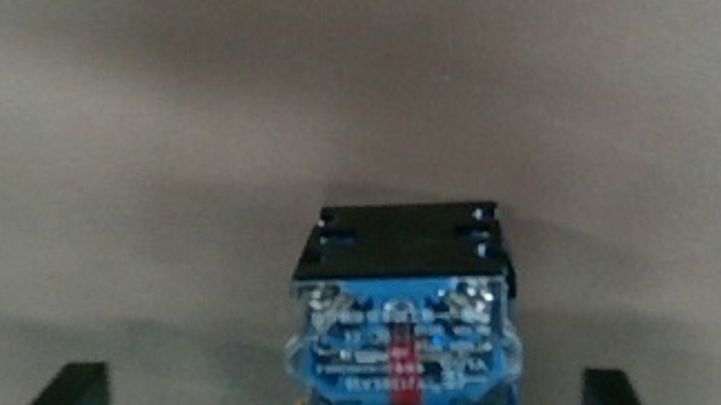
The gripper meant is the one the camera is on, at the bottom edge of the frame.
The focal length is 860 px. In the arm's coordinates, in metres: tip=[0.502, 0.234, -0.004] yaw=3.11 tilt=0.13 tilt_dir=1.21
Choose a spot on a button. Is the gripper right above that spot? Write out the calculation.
Button: pixel (399, 368)
Going straight down, the gripper lands at: (353, 394)
Gap right in the picture ~ 0.010 m
Gap up in the picture ~ 0.022 m
Picture right, in the arm's axes = (cos(yaw), sin(yaw)) = (cos(3.11), sin(3.11)) = (-1.000, 0.032)
Picture up, in the arm's axes = (-sin(yaw), cos(yaw)) = (-0.032, -1.000)
Move = gap right * picture right + gap up * picture up = 0.010 * (-1.000, 0.032) + 0.022 * (-0.032, -1.000) = (-0.011, -0.022) m
Goal = tip + move = (0.502, 0.234) + (-0.011, -0.022) = (0.491, 0.212) m
Distance to move = sqrt((-0.011)**2 + (-0.022)**2) = 0.025 m
Lined up (within 0.02 m)? 0.025 >= 0.02, so no
